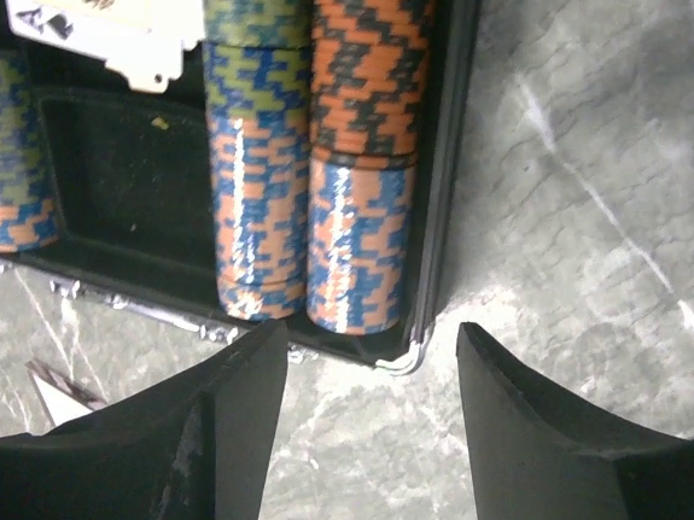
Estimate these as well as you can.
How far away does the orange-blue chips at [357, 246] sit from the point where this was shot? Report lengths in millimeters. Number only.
191

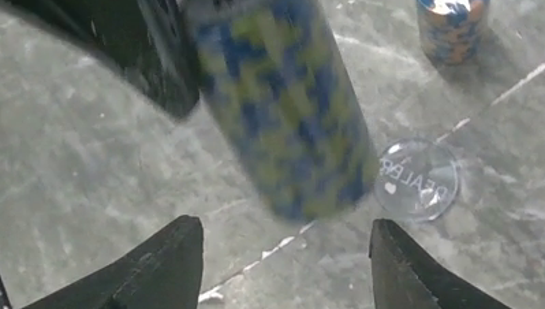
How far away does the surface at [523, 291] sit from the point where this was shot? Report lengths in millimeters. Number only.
308

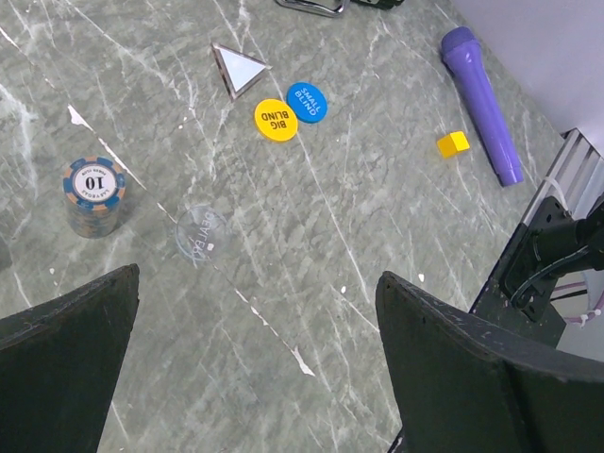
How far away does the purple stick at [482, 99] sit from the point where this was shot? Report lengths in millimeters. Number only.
582

